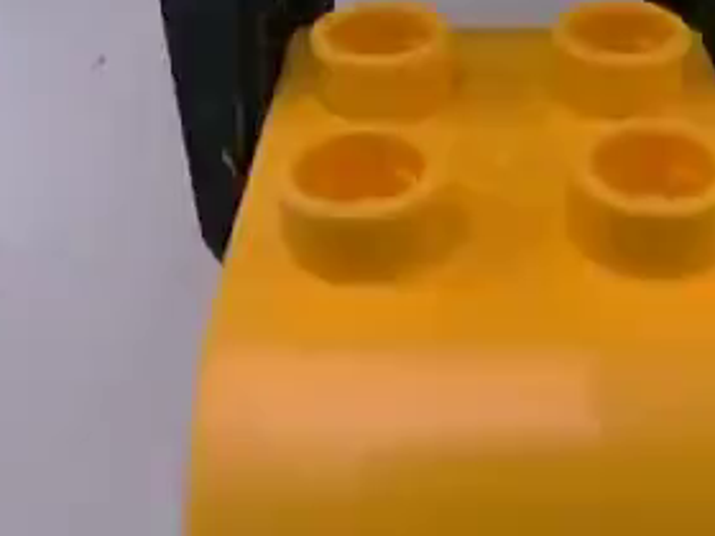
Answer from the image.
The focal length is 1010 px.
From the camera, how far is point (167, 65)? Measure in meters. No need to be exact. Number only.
0.19
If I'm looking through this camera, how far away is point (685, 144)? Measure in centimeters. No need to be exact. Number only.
6
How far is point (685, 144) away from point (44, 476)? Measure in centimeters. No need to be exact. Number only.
9
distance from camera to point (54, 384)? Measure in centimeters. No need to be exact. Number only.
14
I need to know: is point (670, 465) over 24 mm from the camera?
Yes
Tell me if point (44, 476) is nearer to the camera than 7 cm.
No
